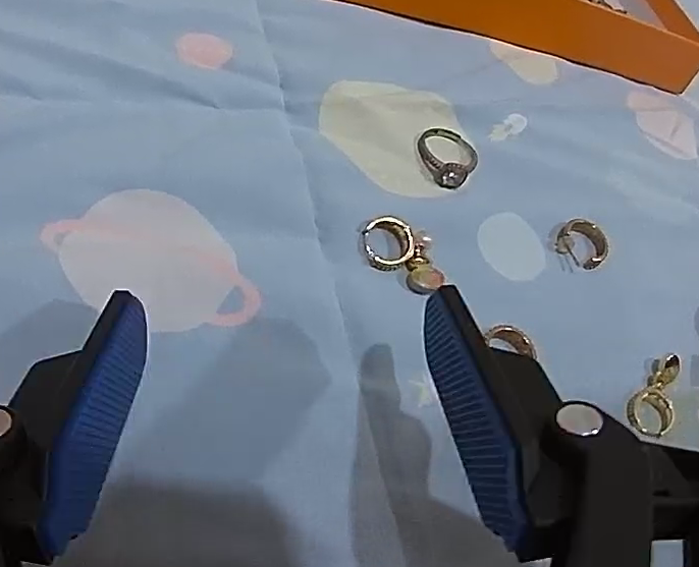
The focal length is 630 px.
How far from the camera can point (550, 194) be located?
0.690ft

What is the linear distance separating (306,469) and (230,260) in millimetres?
56

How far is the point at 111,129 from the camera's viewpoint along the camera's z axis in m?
0.162

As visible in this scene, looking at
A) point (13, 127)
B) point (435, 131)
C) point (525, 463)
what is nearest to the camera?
point (525, 463)

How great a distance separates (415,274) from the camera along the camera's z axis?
17.2cm

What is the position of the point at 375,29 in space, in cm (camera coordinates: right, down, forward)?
(1.1, -9.7, 22.8)

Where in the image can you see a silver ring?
[447, 160]

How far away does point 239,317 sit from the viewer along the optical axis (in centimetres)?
14.8

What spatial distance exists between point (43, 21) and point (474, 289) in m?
0.159

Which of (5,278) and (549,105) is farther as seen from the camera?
(549,105)

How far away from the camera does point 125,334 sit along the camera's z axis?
10.9 cm

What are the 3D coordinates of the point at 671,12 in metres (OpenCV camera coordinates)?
(0.187, -0.140, 0.297)

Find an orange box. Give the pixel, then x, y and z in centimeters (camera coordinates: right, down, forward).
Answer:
(496, 5), at (6.4, -11.2, 23.9)

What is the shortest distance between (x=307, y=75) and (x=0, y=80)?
0.100 meters

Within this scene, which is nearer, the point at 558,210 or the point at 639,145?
the point at 558,210

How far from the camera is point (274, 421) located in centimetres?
13.8

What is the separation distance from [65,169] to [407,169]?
10.2 centimetres

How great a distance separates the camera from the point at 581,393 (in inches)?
6.71

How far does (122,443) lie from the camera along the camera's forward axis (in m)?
0.123
